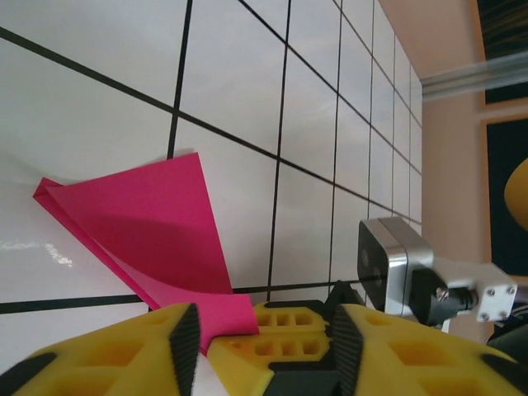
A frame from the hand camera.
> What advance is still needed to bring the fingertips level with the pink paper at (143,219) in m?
0.073 m
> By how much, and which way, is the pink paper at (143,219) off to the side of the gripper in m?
0.061 m left
